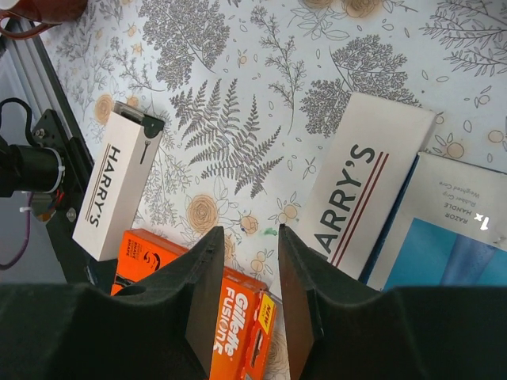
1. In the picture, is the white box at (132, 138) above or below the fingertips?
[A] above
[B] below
A
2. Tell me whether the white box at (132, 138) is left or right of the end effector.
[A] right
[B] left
B
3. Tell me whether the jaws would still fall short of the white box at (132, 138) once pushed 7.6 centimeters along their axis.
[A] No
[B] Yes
B
